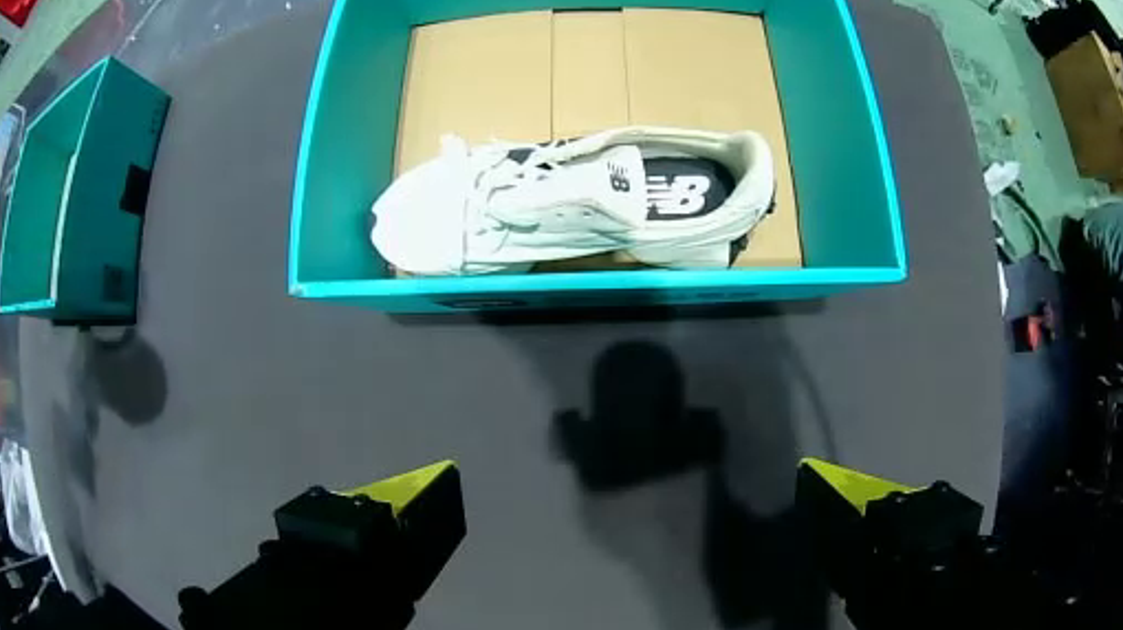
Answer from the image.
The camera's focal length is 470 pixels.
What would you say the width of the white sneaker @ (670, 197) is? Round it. Measured across, the white sneaker @ (670, 197) comes to 0.07 metres.
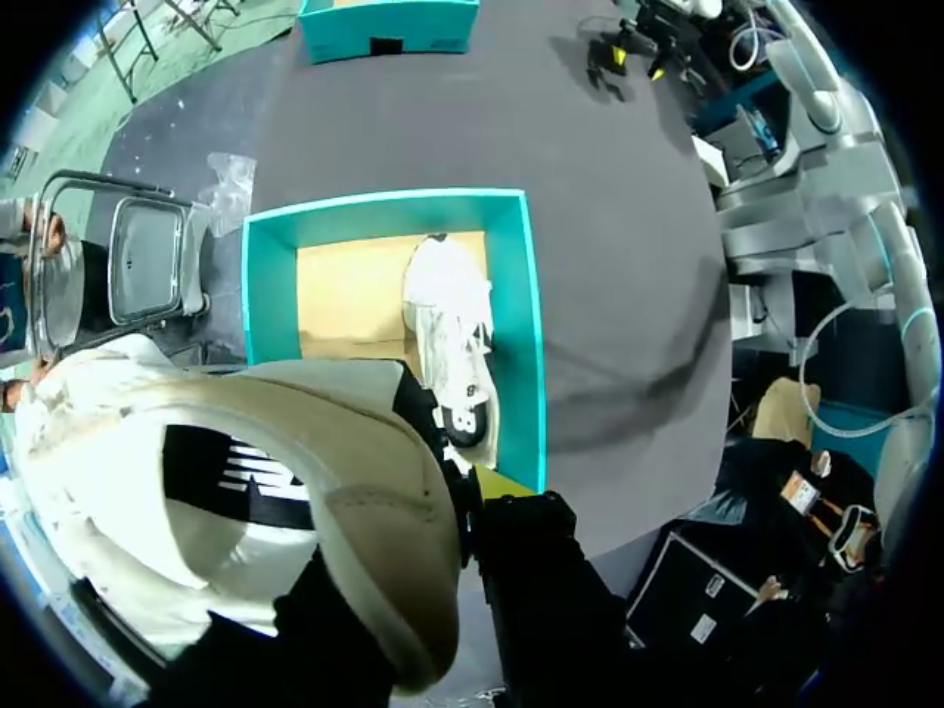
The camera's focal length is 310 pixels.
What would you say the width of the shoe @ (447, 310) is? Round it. Measured across, the shoe @ (447, 310) comes to 0.08 metres.
